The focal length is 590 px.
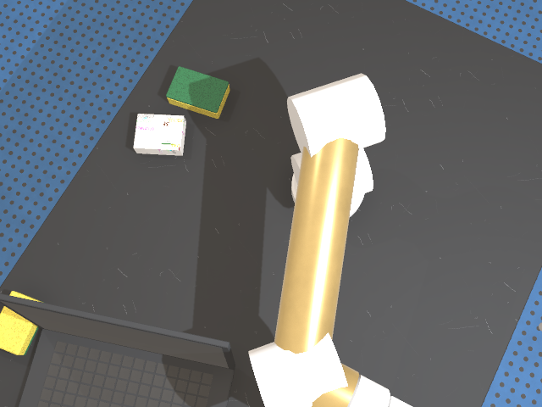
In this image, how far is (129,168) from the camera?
1.059 m

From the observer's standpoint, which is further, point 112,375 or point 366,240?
point 366,240

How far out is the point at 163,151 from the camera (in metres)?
1.047

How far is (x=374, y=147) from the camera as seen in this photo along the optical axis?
1061 mm

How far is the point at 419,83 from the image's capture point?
109.3 centimetres

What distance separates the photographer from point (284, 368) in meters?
0.727

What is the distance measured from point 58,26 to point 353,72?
4.532 feet

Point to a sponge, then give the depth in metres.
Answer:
(13,330), 0.957 metres

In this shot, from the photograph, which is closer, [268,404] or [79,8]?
[268,404]

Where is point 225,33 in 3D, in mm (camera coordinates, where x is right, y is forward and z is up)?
(-87, 1128, 327)

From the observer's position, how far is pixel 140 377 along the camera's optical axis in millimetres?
951

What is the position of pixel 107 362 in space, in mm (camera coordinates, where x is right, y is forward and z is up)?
(-265, 958, -258)

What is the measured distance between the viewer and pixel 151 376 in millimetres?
951

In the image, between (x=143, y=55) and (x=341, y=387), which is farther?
(x=143, y=55)

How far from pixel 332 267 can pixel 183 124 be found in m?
0.443

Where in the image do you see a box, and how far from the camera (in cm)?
(160, 134), 104.4 cm

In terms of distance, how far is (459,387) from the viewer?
94.9cm

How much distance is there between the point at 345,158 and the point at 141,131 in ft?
1.440

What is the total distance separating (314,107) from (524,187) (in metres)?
0.497
